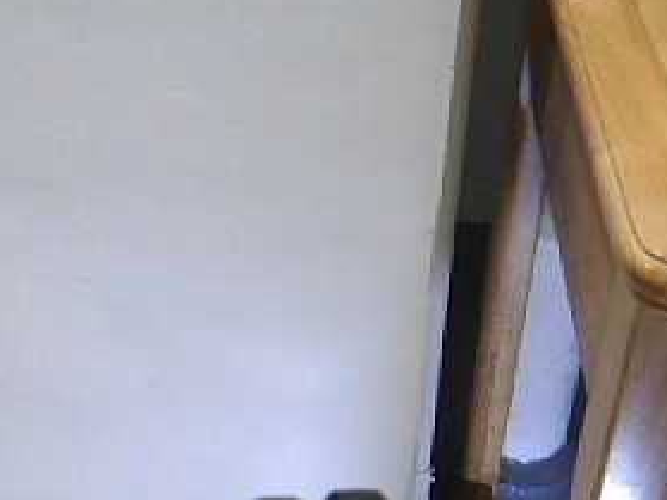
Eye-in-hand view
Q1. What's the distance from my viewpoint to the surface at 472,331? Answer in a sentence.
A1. It's 121.0 cm away.

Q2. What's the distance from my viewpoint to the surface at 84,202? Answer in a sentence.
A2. It's 83.3 cm away.

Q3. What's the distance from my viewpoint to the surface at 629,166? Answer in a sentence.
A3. It's 55.4 cm away.

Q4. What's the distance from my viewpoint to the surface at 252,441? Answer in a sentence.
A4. It's 95.5 cm away.

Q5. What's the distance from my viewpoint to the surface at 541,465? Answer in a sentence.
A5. It's 131.8 cm away.

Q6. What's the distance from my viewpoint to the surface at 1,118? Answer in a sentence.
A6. It's 79.8 cm away.

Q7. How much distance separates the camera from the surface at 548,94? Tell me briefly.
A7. Depth: 73.1 cm.

